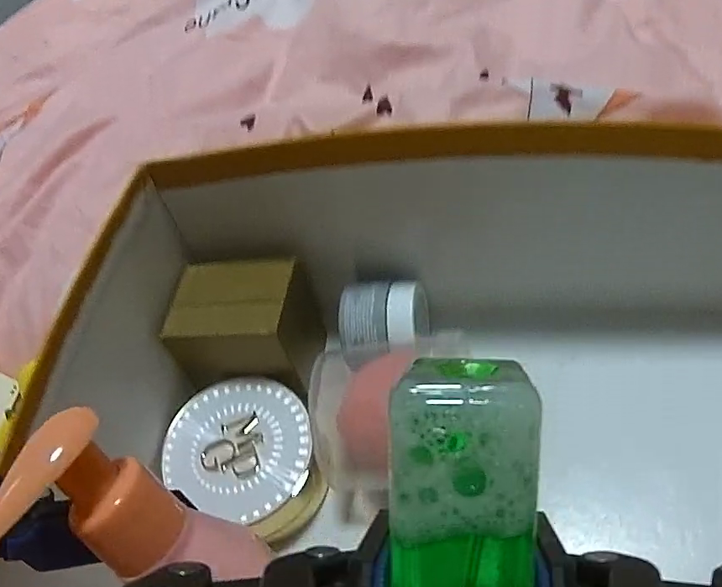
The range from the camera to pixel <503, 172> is 235 millimeters.
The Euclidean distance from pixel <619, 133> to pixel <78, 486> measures 204 millimeters.
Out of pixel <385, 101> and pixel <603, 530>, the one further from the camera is pixel <385, 101>.
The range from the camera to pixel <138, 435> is 255 millimeters.
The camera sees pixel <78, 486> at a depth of 133 millimeters.
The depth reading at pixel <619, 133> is 210 millimeters.
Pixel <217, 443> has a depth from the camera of 266 millimeters.
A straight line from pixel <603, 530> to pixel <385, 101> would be 269 millimeters long.
